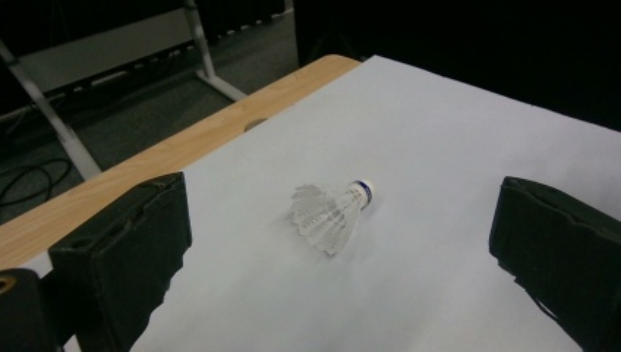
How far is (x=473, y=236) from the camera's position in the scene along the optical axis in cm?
28.3

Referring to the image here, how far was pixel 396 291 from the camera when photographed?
0.251 meters

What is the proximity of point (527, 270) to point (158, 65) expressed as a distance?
90.91 inches

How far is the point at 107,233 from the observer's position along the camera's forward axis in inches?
2.42

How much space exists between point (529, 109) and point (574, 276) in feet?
1.423

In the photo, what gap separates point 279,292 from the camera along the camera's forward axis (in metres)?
0.254

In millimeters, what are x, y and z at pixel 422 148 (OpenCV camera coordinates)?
(130, -32, 370)

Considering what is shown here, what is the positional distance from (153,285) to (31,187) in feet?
5.461

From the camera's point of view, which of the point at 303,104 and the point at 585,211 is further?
the point at 303,104

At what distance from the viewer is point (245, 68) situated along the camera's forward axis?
1.958 meters

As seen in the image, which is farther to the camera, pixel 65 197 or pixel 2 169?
pixel 2 169

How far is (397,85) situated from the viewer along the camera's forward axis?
0.472 metres

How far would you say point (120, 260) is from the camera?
6.2 cm

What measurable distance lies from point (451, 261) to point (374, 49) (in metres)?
1.217

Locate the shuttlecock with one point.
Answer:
(333, 216)

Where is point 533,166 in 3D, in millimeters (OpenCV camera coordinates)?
(242, -11, 342)

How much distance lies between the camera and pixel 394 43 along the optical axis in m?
1.181

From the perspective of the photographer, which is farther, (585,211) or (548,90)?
(548,90)
